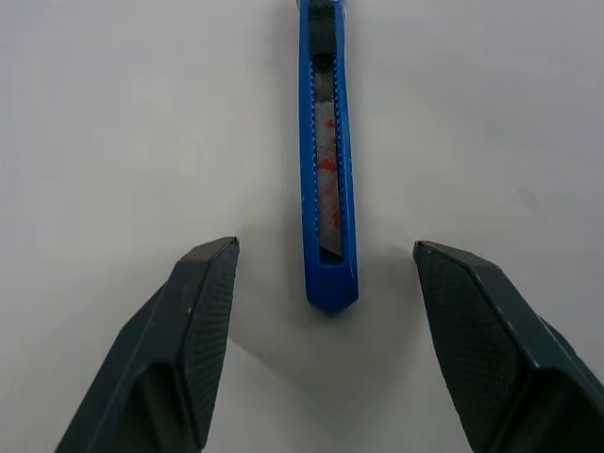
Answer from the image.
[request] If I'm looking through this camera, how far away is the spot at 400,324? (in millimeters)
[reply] roughly 101 millimeters
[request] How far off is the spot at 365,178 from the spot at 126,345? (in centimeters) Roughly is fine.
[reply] roughly 8 centimeters
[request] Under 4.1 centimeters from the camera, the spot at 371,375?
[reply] no
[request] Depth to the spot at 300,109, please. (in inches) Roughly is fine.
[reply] roughly 4 inches
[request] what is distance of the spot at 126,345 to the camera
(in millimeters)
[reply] roughly 61 millimeters
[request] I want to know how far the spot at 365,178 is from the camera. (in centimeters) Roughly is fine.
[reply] roughly 11 centimeters
